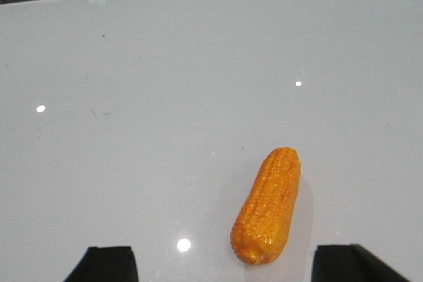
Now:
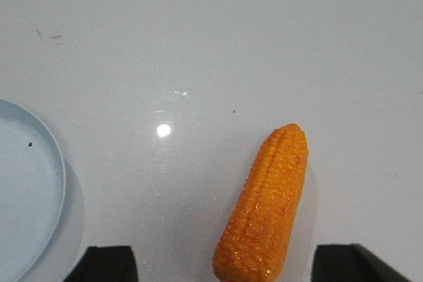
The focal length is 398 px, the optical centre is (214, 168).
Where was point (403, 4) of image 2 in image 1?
[365, 70]
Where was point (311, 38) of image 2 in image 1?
[298, 97]
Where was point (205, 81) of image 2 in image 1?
[218, 130]
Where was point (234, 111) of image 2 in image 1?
[242, 148]
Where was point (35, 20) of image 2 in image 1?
[90, 104]
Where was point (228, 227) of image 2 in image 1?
[240, 212]
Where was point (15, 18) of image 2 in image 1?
[75, 104]
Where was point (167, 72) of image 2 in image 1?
[189, 127]
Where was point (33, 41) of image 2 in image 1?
[88, 117]
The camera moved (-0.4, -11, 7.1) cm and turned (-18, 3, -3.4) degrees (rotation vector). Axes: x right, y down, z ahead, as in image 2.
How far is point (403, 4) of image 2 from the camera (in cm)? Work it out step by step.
In image 1: (365, 70)
Lens distortion: small
Without the rotation = (365, 70) rotated by (18, -3, 3.4) degrees = (370, -65)
Parallax in y = -65 - 4 = -69 px
Pixels from centre = -65 - 168 = -233 px
Depth = (focal length × move down - pixels from centre × move ahead) / parallax = (398 × (-11) - (-233) × 7.1) / (-69) = (-4378 - (-1654.3)) / (-69) = -2723.7 / (-69) = 39.5 cm
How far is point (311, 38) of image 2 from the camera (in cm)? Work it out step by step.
In image 1: (298, 97)
Lens distortion: small
Without the rotation = (298, 97) rotated by (18, -3, 3.4) degrees = (293, -38)
Parallax in y = -38 - 38 = -76 px
Pixels from centre = -38 - 168 = -206 px
Depth = (focal length × move down - pixels from centre × move ahead) / parallax = (398 × (-11) - (-206) × 7.1) / (-76) = (-4378 - (-1462.6)) / (-76) = -2915.4 / (-76) = 38.4 cm
